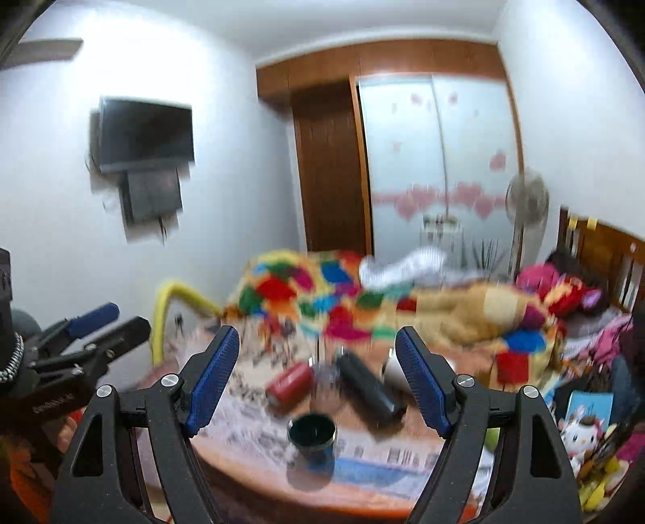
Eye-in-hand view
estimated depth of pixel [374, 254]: 2366 millimetres.
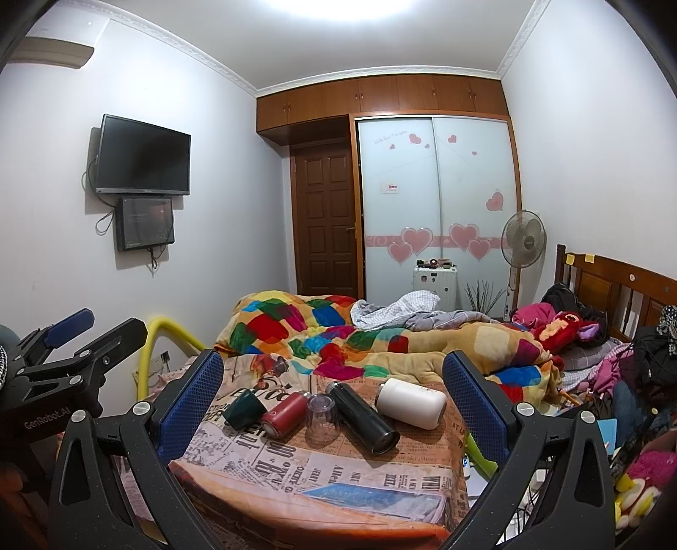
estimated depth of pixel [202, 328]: 1774 millimetres.
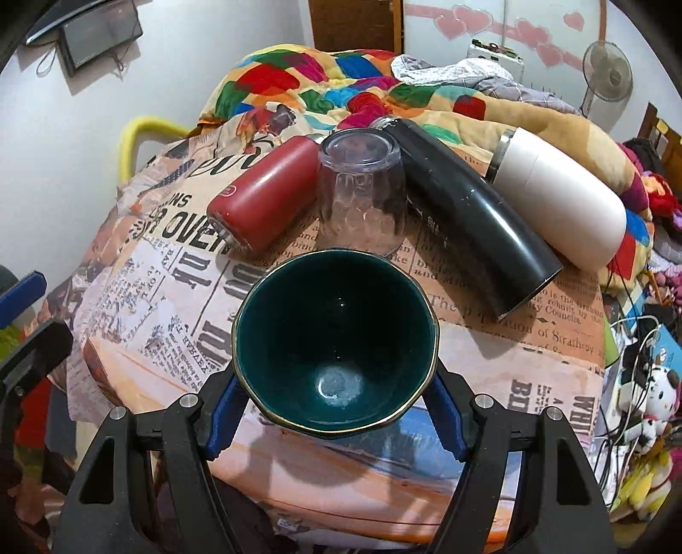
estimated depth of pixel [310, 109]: 568 millimetres.
